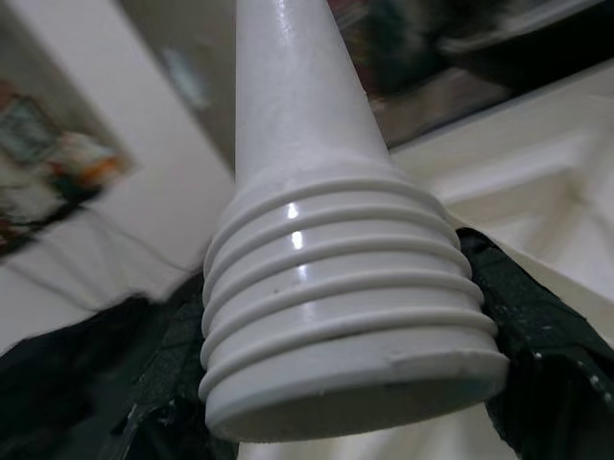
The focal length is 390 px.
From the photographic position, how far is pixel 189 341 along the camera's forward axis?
70 mm

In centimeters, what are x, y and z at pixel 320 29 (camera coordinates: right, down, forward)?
(0.3, -4.9, 9.7)

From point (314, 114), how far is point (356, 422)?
6.0 centimetres

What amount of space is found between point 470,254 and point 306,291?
40 millimetres

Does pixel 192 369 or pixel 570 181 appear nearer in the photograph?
pixel 192 369

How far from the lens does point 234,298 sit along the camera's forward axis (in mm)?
63

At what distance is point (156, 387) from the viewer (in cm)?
6.5

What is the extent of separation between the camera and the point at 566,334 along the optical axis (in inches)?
2.39

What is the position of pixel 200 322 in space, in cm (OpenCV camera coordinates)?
(-2.1, 1.9, 7.4)

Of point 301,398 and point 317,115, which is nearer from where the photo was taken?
point 301,398

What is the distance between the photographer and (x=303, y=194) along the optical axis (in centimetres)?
6.3

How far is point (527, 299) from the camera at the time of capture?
0.220 feet

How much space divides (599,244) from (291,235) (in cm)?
24.5

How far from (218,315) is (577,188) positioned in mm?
285

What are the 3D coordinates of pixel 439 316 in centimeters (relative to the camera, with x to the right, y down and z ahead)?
(1.9, 1.3, 5.6)

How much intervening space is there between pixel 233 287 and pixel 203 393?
1.7cm

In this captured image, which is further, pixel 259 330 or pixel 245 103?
pixel 245 103

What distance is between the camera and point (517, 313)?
64 millimetres

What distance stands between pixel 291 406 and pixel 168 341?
0.090 feet

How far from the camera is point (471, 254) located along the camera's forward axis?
79 mm

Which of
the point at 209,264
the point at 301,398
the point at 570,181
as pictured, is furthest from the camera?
the point at 570,181

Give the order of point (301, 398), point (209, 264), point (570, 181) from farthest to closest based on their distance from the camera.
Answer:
1. point (570, 181)
2. point (209, 264)
3. point (301, 398)

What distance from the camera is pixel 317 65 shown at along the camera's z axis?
0.088m
